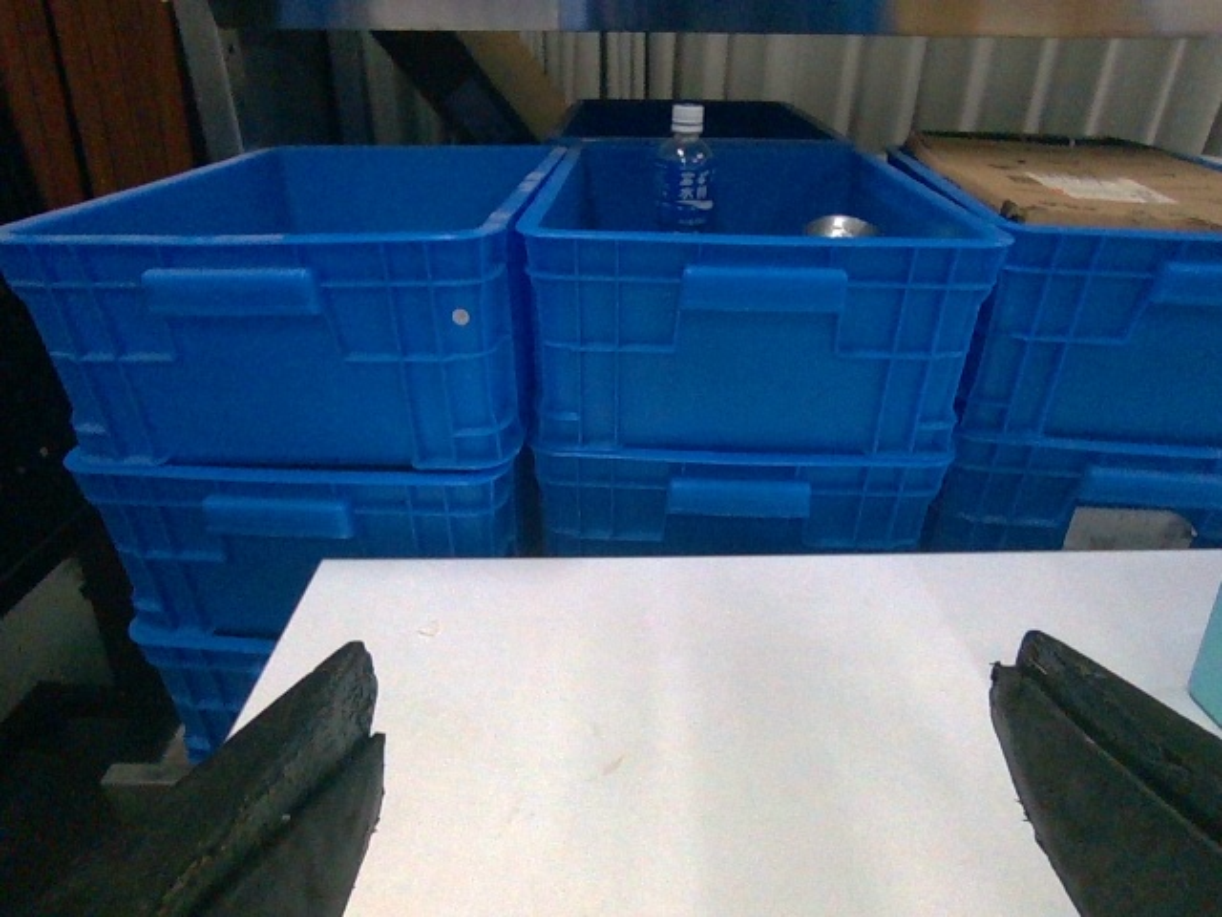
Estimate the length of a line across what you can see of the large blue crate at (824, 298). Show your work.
True size ≈ 29.2 cm
Endpoints: (535, 298), (982, 298)
Size in pixels = 982 - 535 = 447 px
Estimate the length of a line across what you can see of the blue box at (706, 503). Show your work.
True size ≈ 29.2 cm
Endpoints: (544, 501), (927, 508)
Size in pixels = √((927 - 544)² + (508 - 501)²) = 383 px
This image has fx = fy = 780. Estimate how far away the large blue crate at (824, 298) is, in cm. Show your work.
Distance = focal length × true size / size in pixels = 780 × 29.2 / 447 = 51.0 cm
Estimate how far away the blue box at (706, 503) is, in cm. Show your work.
Distance = focal length × true size / size in pixels = 780 × 29.2 / 383 = 59.5 cm
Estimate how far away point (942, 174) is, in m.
0.708
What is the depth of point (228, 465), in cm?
53.8
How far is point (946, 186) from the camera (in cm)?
65.1
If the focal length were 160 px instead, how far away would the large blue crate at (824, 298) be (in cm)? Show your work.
Distance = focal length × true size / size in pixels = 160 × 29.2 / 447 = 10.5 cm
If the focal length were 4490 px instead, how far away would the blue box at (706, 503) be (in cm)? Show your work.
Distance = focal length × true size / size in pixels = 4490 × 29.2 / 383 = 342.3 cm
